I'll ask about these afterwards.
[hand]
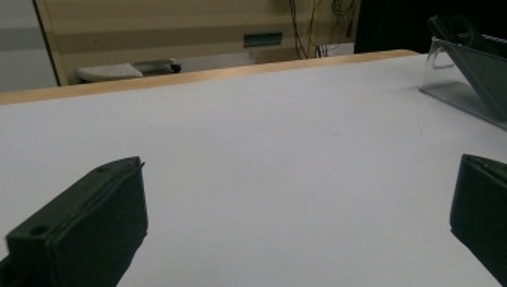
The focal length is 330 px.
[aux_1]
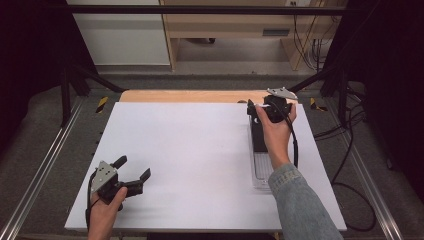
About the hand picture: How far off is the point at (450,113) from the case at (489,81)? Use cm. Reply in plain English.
Somewhere around 5.3 centimeters.
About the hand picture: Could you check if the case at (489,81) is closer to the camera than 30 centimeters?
No.
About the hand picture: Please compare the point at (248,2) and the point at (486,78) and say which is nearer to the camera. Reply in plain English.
The point at (486,78) is closest.
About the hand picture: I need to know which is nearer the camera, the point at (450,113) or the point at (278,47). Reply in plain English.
The point at (450,113) sits closer.
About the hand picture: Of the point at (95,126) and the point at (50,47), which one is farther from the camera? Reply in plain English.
The point at (50,47) is the more distant one.
